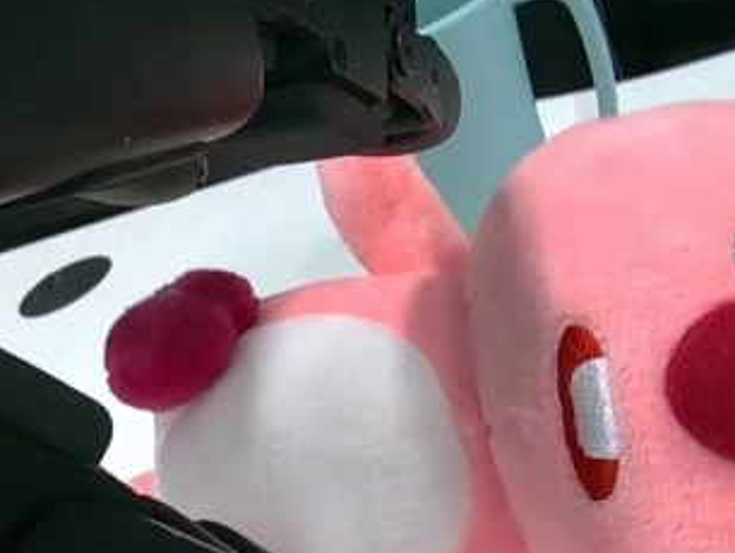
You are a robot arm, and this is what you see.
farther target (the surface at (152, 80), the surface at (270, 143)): The surface at (270, 143)
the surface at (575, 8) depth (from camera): 0.33 metres
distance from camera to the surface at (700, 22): 0.78 metres
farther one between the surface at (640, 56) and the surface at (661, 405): The surface at (640, 56)
